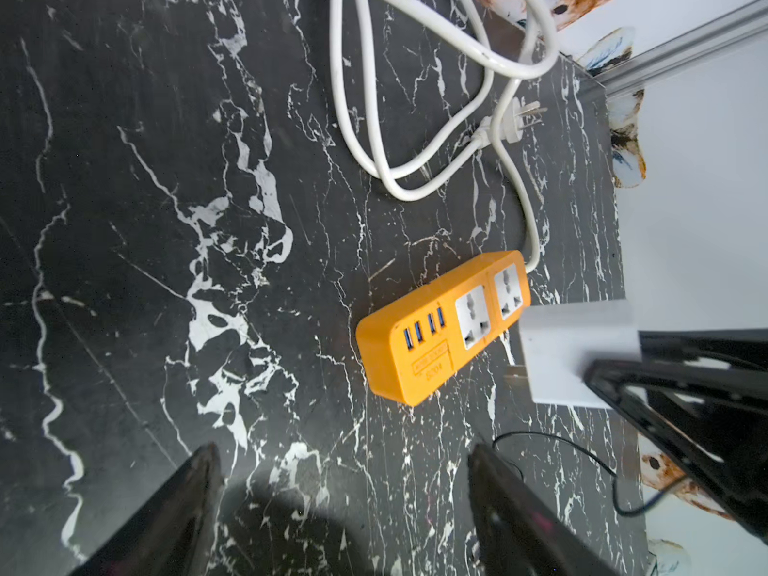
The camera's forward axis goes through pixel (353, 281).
Measured from the gripper fingertips, where does the orange power strip sit? Use metres and the camera axes x right, y up, z backward, and give x, y, z. -> [0.047, 0.019, -0.099]
